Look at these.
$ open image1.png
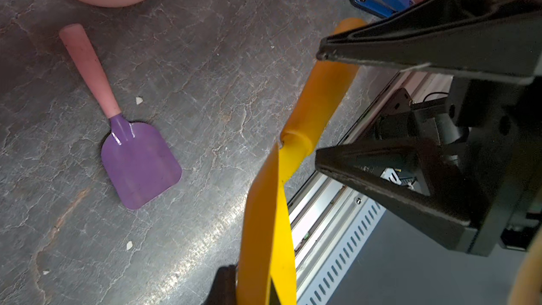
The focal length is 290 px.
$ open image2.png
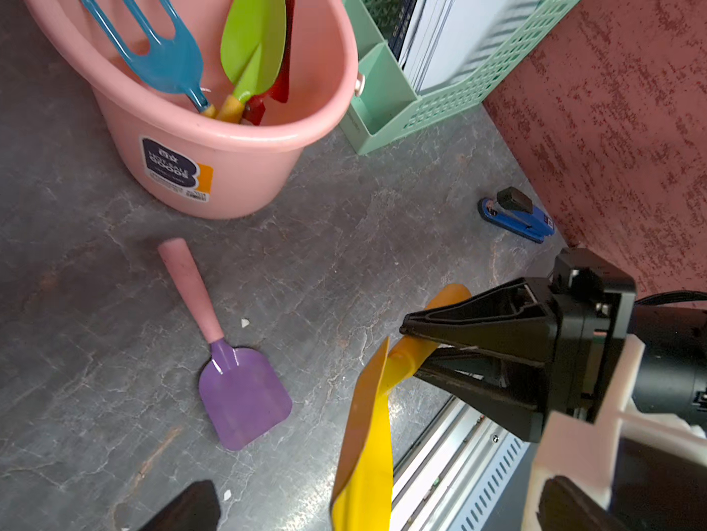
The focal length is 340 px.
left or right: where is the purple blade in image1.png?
left
